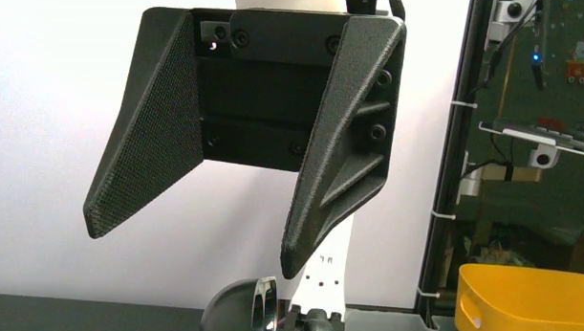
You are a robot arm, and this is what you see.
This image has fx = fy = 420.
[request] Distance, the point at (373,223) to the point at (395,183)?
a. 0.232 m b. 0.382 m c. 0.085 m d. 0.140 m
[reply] c
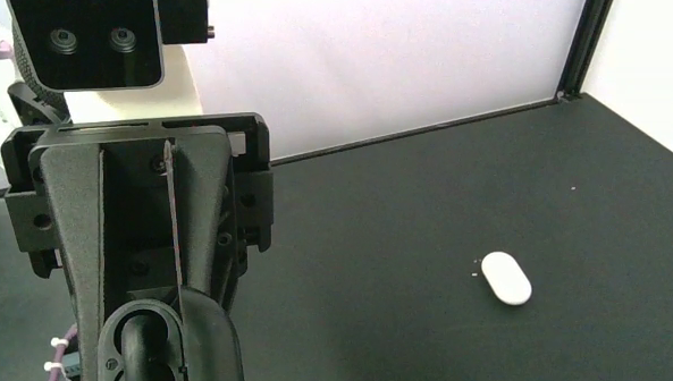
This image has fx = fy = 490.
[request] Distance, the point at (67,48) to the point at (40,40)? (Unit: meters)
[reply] 0.008 m
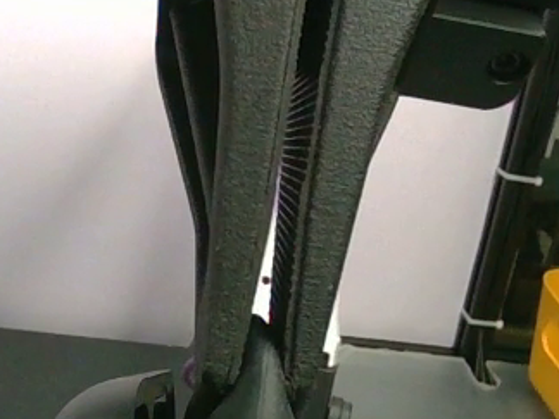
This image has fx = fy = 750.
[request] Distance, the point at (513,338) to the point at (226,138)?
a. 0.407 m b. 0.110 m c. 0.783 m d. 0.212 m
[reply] c
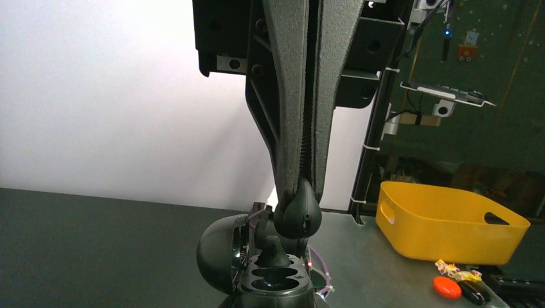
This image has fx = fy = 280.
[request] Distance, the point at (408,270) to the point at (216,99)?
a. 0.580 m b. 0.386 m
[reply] a
